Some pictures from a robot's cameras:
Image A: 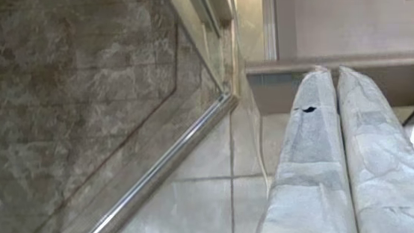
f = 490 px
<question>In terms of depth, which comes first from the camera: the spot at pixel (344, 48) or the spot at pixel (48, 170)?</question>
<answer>The spot at pixel (344, 48).</answer>
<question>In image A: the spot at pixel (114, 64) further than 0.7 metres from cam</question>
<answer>Yes.</answer>
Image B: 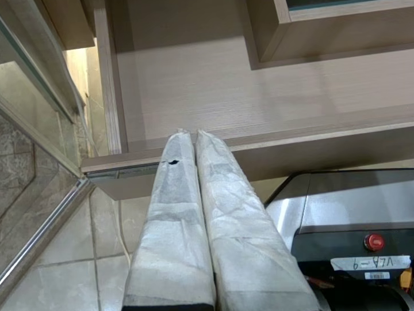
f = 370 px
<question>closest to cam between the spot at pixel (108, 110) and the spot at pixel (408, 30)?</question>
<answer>The spot at pixel (108, 110).</answer>
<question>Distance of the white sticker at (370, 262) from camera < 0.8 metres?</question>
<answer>Yes.</answer>
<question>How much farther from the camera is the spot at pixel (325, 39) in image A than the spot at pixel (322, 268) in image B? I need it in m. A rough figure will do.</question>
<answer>0.17 metres.</answer>
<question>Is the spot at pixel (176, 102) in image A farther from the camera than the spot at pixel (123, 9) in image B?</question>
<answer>Yes.</answer>
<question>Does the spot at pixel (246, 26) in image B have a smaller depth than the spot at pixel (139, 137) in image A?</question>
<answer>Yes.</answer>
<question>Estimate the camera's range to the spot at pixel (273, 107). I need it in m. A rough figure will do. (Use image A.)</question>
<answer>0.75 metres.</answer>
